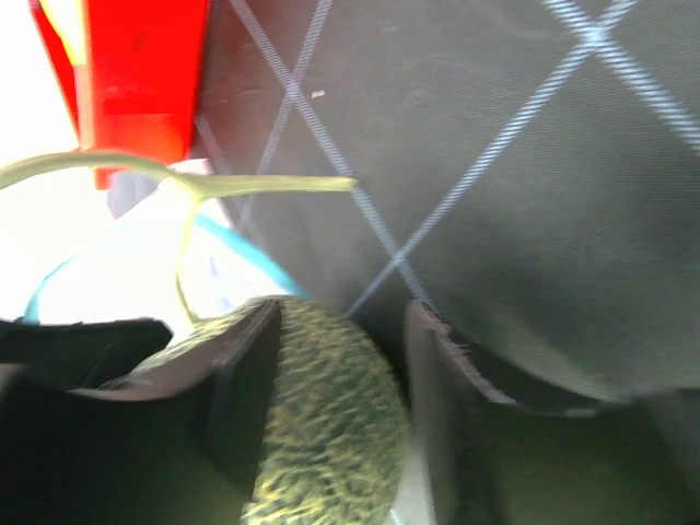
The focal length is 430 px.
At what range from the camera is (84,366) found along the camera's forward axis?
18.9 cm

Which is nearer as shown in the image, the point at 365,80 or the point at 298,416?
the point at 298,416

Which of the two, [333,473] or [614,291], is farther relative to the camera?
[333,473]

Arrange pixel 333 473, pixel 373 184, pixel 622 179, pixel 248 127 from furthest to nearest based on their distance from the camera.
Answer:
pixel 248 127 > pixel 373 184 > pixel 333 473 > pixel 622 179

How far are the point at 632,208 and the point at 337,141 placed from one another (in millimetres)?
129

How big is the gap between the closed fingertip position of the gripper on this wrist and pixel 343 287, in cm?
7.3

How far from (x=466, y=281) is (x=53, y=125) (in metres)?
0.715

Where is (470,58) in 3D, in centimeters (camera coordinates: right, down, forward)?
(3.9, -6.6, 13.9)

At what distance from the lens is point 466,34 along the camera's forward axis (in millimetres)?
138

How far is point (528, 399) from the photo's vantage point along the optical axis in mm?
69

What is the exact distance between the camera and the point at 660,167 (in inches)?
4.10

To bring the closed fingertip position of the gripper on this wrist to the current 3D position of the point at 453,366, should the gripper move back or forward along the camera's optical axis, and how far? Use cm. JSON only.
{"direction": "back", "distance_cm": 6.1}

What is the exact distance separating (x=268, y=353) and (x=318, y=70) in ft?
0.473

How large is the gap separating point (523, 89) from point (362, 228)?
94 mm

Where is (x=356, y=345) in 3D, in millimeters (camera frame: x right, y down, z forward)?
(2, 33, 172)

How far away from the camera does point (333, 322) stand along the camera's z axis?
0.176 m

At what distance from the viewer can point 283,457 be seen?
0.435ft

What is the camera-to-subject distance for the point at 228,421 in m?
0.080

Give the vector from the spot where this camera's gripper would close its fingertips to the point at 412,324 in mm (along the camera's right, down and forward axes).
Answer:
(23, 2, -11)

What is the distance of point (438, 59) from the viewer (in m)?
0.149

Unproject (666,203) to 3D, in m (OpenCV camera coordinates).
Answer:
(0.078, -0.014, 0.105)

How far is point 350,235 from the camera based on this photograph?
0.209m

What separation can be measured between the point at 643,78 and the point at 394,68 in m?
0.088

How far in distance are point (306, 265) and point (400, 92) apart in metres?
0.115

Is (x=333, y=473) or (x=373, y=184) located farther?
(x=373, y=184)

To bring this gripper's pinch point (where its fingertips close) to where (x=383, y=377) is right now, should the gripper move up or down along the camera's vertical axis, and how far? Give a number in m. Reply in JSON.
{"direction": "down", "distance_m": 0.029}

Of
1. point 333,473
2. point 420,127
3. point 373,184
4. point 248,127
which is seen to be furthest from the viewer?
point 248,127
